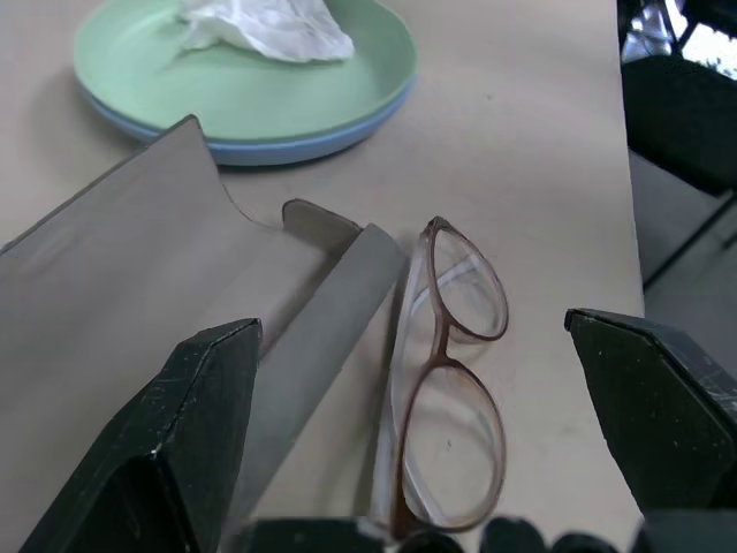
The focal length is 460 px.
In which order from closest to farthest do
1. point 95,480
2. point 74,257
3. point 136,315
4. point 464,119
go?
point 95,480 < point 74,257 < point 136,315 < point 464,119

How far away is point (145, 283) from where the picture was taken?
162 millimetres

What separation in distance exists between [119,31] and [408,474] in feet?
0.942

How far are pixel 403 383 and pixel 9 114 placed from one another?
240 mm

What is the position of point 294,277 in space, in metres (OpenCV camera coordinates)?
(-0.030, -0.001, 0.179)

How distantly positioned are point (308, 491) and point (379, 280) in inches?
2.78

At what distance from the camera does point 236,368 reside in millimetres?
89

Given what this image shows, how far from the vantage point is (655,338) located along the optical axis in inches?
2.98

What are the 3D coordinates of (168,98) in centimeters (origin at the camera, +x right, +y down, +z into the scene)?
(-10.7, -9.7, 24.0)

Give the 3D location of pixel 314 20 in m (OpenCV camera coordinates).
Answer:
(-0.036, -0.173, 0.299)

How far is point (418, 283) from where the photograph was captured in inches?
7.30

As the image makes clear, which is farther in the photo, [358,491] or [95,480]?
[358,491]

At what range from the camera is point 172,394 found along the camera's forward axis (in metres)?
0.067

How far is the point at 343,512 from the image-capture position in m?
0.131

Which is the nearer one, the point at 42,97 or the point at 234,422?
the point at 234,422

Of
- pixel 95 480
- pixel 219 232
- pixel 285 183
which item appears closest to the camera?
pixel 95 480

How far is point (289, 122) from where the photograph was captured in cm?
23.7

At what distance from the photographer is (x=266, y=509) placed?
0.130 metres

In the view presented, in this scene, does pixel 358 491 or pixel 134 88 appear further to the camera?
pixel 134 88

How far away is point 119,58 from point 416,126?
0.561 ft

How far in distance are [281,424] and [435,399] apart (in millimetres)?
58

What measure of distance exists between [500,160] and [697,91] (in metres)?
0.942

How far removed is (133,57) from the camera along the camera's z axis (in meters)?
0.258
